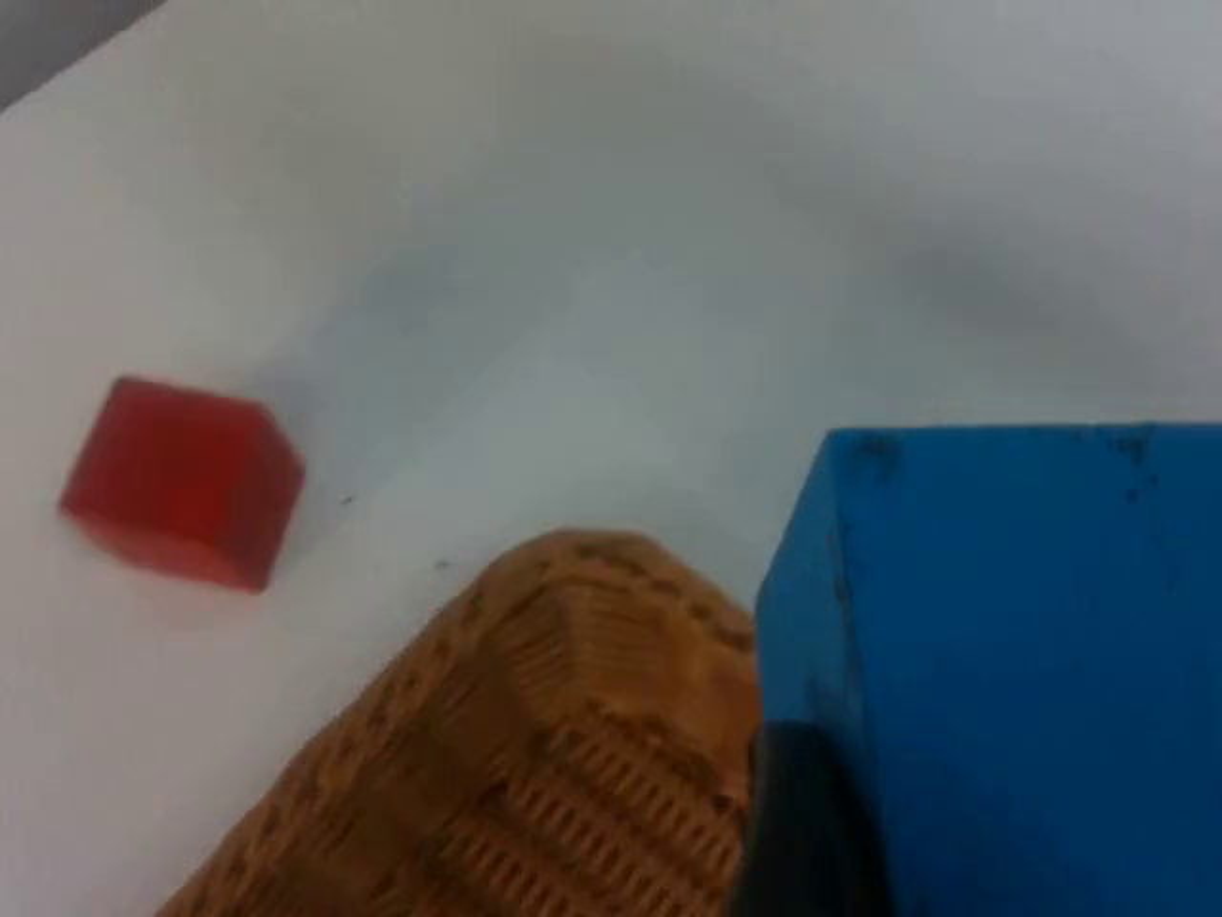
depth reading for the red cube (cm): 34.5
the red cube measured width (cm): 6.6
